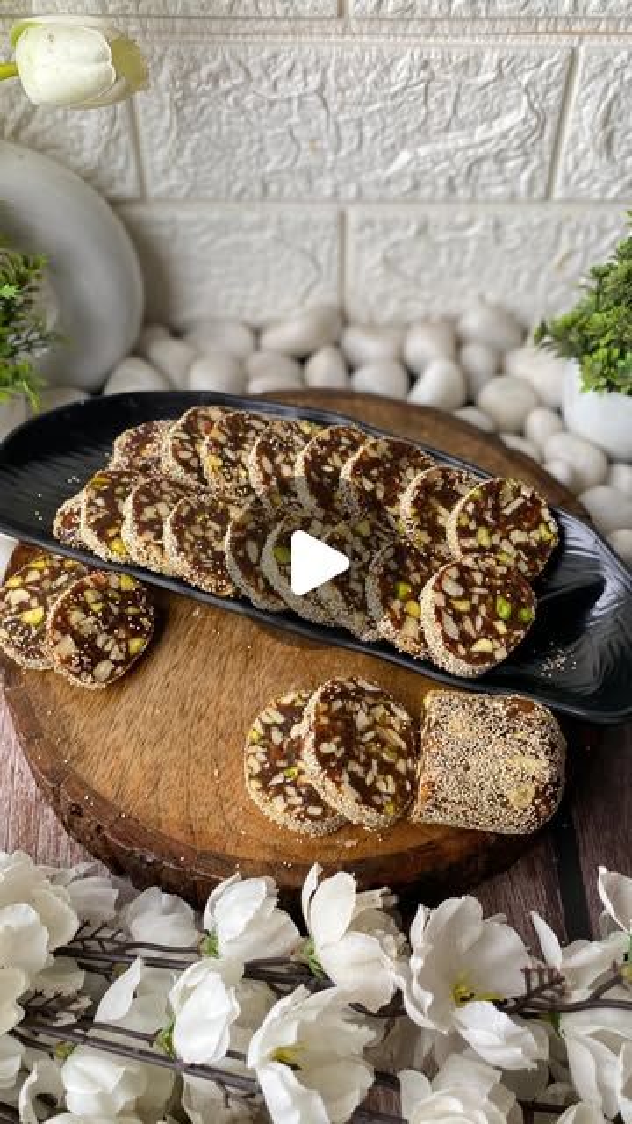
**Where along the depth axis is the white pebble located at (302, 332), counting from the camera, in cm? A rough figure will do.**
71 cm.

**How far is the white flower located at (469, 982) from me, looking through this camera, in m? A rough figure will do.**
0.48 m.

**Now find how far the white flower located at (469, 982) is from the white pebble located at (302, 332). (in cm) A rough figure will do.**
31 cm.

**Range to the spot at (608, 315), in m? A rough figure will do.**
0.63 m.

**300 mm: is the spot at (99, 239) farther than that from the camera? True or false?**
True.

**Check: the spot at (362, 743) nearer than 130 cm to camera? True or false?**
True.

